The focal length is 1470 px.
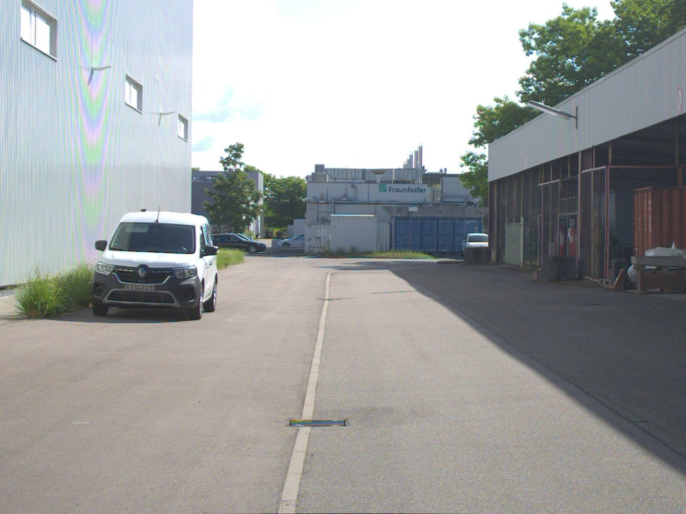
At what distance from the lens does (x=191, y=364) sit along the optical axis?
55.8 ft

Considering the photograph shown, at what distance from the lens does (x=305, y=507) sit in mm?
8504

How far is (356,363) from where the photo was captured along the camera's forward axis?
17.7 meters

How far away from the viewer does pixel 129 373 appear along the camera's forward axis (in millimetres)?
15581

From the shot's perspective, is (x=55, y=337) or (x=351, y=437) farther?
(x=55, y=337)

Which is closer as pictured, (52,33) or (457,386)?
(457,386)

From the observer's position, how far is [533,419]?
11.8 meters

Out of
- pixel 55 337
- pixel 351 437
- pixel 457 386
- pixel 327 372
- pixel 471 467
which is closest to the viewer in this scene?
pixel 471 467

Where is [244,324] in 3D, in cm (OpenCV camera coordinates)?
(-160, 109, 2383)

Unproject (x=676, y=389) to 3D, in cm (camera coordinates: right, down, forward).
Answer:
(314, 124, 1384)

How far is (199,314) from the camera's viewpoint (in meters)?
26.0

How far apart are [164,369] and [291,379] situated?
1.51 meters

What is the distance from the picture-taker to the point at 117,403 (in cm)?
1310

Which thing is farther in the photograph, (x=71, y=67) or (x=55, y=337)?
(x=71, y=67)

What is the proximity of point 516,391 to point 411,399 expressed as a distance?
1.01 m

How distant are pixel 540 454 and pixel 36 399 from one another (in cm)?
498

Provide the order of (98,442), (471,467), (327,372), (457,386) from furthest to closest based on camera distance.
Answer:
1. (327,372)
2. (457,386)
3. (98,442)
4. (471,467)

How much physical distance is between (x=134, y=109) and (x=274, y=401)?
35165mm

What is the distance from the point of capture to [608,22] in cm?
7965

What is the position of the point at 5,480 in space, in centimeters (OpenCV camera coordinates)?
(-205, 135, 891)

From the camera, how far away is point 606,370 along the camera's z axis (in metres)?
15.9

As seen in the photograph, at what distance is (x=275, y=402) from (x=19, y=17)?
19533mm

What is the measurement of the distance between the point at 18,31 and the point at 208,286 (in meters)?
9.91
